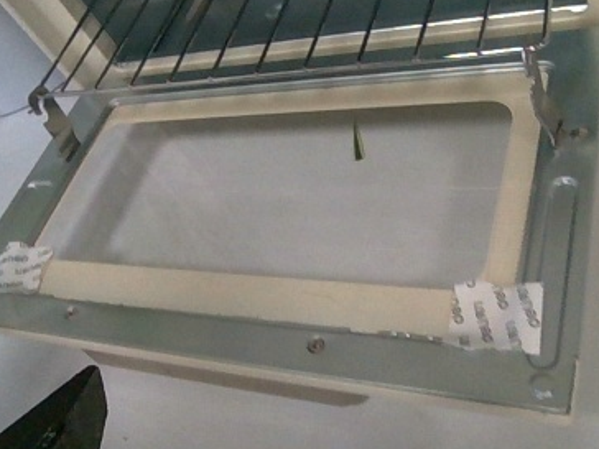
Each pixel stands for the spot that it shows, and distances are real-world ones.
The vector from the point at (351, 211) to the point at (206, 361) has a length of 10.8 centimetres.
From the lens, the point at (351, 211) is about 30.9 centimetres away.
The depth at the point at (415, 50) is 28.8 centimetres.
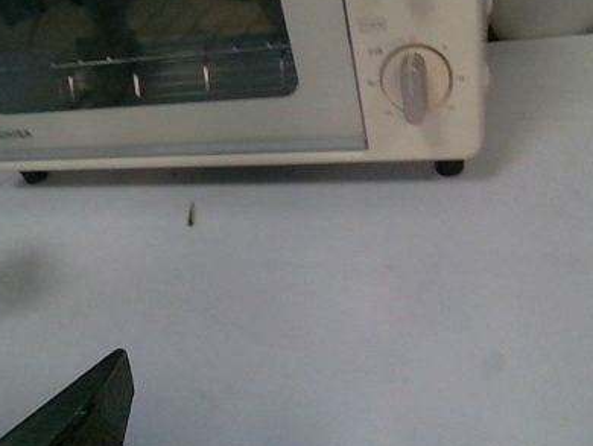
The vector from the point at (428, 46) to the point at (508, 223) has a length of 10.6 centimetres.
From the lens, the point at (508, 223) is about 32.8 centimetres away.
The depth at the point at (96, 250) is 38.7 centimetres.
